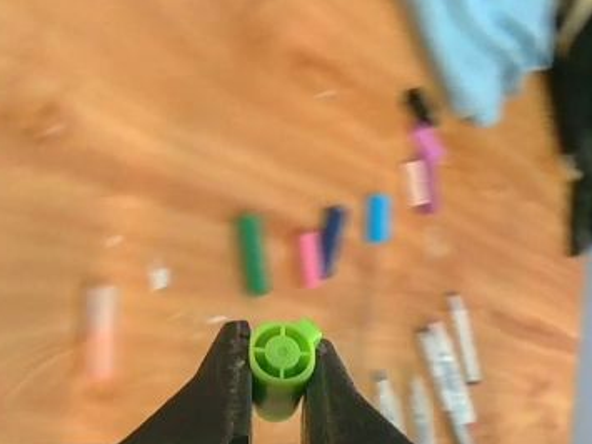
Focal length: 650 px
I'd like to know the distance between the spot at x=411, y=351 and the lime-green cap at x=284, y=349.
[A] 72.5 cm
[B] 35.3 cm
B
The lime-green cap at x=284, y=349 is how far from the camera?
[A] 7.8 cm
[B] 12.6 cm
B
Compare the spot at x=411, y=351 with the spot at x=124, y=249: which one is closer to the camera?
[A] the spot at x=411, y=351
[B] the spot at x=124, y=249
B
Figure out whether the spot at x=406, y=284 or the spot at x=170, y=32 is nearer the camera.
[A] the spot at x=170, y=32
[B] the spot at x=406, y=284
A
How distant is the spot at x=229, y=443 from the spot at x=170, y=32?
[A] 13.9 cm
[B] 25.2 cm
B
